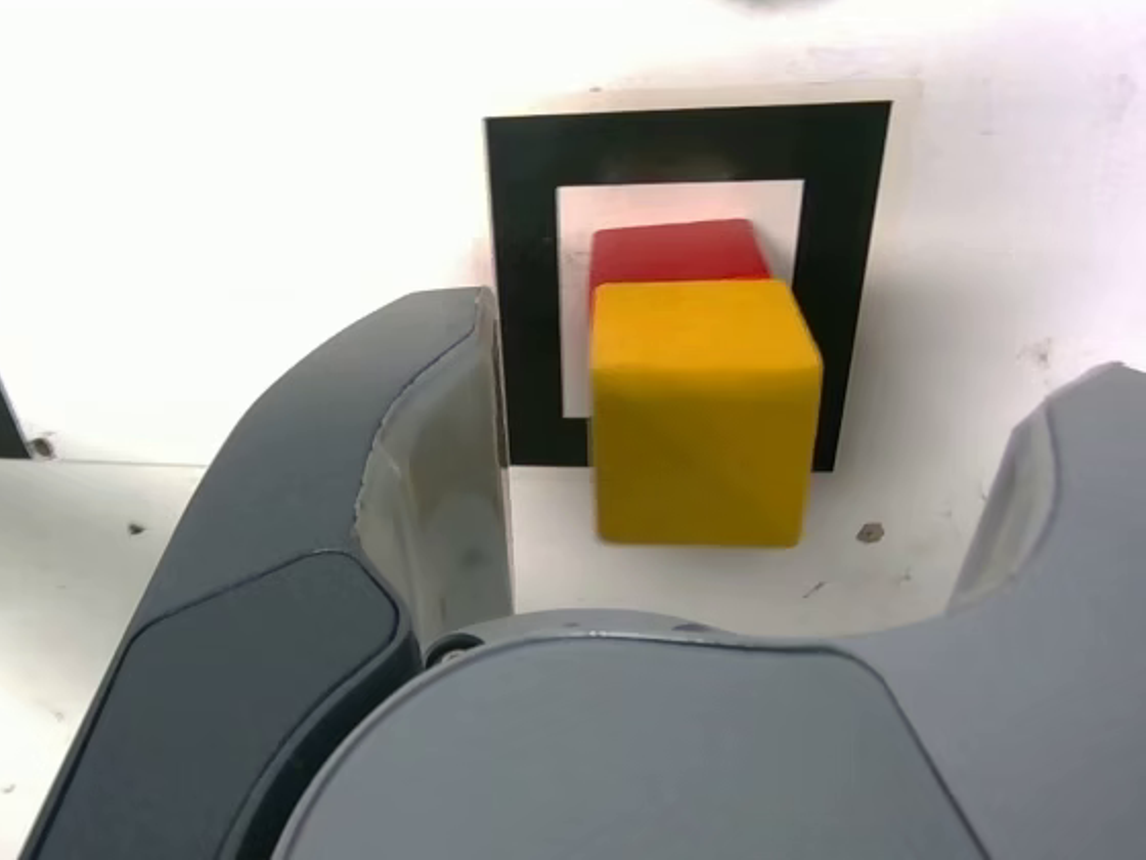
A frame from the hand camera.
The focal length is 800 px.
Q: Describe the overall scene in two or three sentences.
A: A grey gripper with two fingers reaches over a white, slightly scuffed surface. Between its fingers are a yellow block and a red block, with the yellow one partly hiding the red one. A black square outline is marked on the surface around and behind them.
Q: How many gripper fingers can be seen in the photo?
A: Two gripper fingers can be seen.
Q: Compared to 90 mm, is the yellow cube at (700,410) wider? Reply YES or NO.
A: NO
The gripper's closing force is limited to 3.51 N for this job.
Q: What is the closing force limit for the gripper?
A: 3.51 N
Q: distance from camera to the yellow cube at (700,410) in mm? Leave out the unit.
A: 146
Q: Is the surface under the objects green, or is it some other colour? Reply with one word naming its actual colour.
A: White
